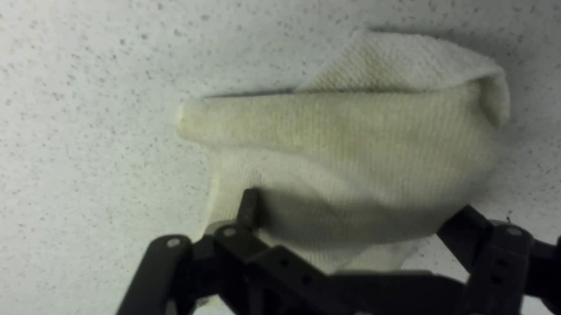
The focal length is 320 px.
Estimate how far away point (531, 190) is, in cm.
17.2
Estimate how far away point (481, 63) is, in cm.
12.0
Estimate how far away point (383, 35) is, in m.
0.12
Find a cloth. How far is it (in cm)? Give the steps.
Pixel: (365, 150)
Endpoints: (209, 220), (508, 95)
Apparent span = sqrt((508 - 209)^2 + (220 - 95)^2) = 324 px
Actual span: about 14.6 cm
Depth = focal length * actual span / apparent span = 320 * 14.6 / 324 = 14.4 cm
